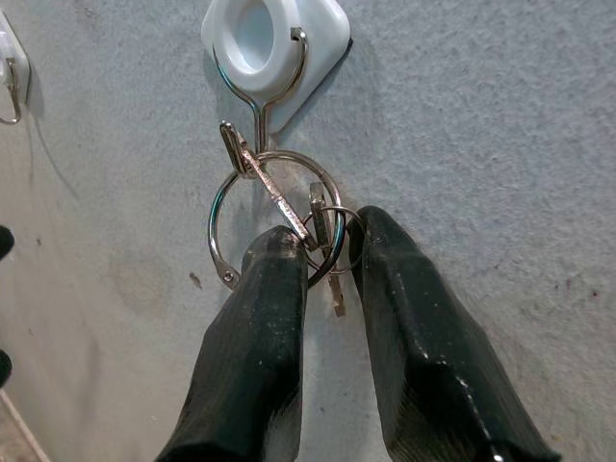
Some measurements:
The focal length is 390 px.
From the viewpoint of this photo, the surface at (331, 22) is 9.2 cm away.
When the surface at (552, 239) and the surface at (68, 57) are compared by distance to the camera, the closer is the surface at (552, 239).
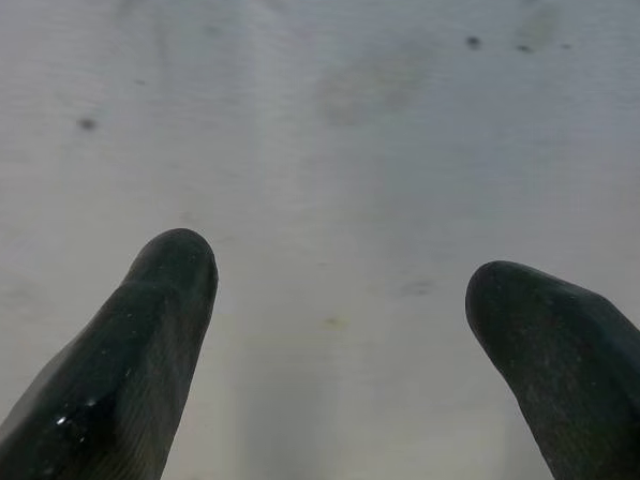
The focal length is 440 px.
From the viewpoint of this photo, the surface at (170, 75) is 24.7 cm away.
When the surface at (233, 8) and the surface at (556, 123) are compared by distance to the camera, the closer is the surface at (233, 8).
